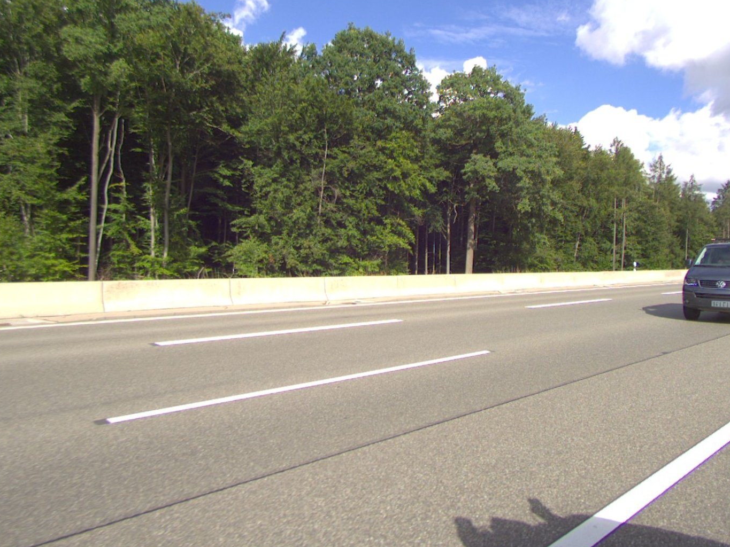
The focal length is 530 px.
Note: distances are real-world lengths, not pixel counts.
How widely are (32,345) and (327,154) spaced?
132ft

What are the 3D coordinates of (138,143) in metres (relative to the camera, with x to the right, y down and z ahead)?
(-23.74, -13.04, 54.32)

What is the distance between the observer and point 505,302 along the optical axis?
18385 mm

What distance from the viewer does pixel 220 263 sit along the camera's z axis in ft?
203

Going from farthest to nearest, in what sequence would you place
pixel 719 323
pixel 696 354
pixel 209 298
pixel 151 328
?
pixel 209 298 → pixel 719 323 → pixel 151 328 → pixel 696 354

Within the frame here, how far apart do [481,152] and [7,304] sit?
47672mm

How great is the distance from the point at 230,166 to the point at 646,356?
49.4 meters

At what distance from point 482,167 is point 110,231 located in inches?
1324

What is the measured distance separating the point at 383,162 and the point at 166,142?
19938mm

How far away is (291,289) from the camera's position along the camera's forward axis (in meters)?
16.7

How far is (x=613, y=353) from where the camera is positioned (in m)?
8.51

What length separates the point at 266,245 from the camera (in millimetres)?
42843

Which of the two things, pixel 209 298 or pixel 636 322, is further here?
pixel 209 298

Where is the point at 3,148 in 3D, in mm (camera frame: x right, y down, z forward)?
(-25903, -8584, 36844)

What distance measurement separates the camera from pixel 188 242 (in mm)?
51262

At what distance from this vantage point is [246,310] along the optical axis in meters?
14.5

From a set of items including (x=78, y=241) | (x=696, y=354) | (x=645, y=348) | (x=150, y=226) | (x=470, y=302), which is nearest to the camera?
(x=696, y=354)

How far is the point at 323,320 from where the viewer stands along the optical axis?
489 inches

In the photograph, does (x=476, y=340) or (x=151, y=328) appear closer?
(x=476, y=340)

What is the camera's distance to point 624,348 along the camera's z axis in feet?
29.7

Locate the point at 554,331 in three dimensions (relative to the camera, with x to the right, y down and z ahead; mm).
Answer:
(3856, 1146, 11028)

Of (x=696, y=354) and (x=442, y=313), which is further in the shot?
(x=442, y=313)

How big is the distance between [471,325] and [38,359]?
823 cm
